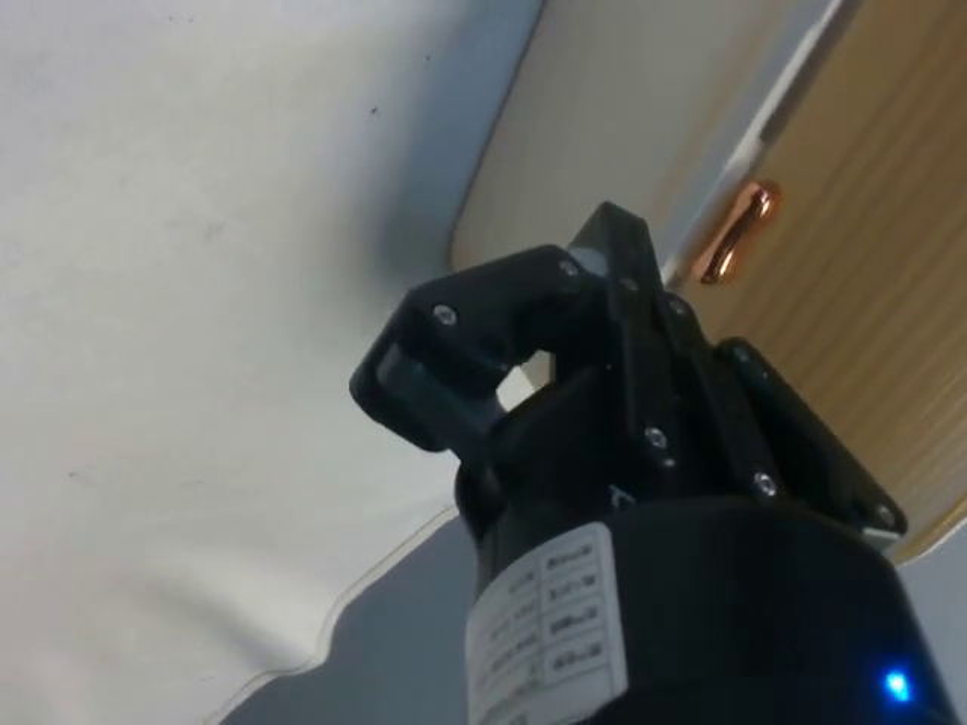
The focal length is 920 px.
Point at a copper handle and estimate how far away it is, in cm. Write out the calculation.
Position in the image: (753, 207)
Edges: (705, 283), (771, 182)
Span in the image = √((771 − 705)² + (283 − 182)²) = 121 px
True span ≈ 4.4 cm
Distance = focal length × true span ÷ span in the image = 920 × 4.4 ÷ 121 = 33.5 cm
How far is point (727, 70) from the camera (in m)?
0.322
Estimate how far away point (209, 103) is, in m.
0.352
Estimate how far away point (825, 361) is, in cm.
35.5
